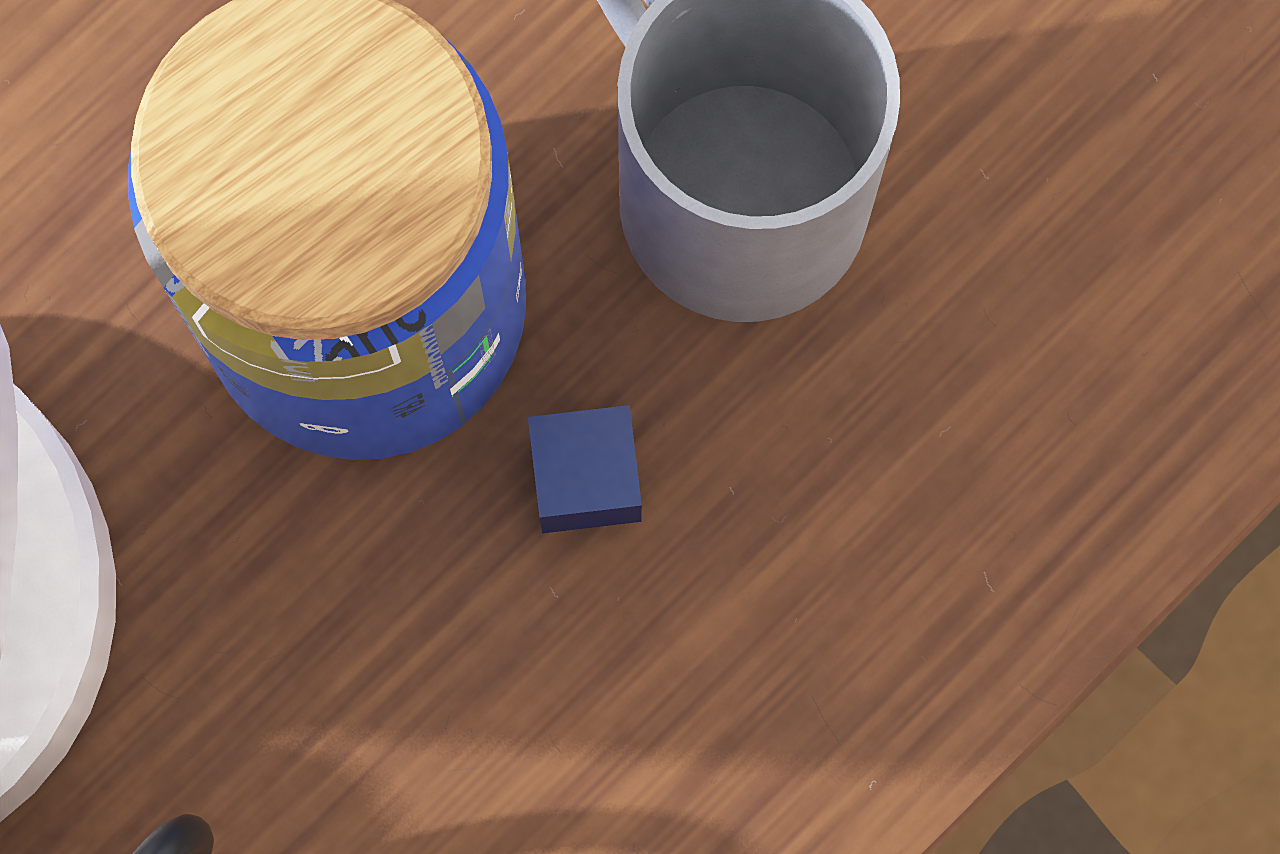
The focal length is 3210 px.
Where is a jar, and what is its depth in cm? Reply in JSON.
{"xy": [333, 220], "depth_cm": 69.4}
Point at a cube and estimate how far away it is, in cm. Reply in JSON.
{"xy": [585, 469], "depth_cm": 80.8}
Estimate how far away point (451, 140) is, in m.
0.698
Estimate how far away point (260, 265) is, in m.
0.692
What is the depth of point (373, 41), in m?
0.702
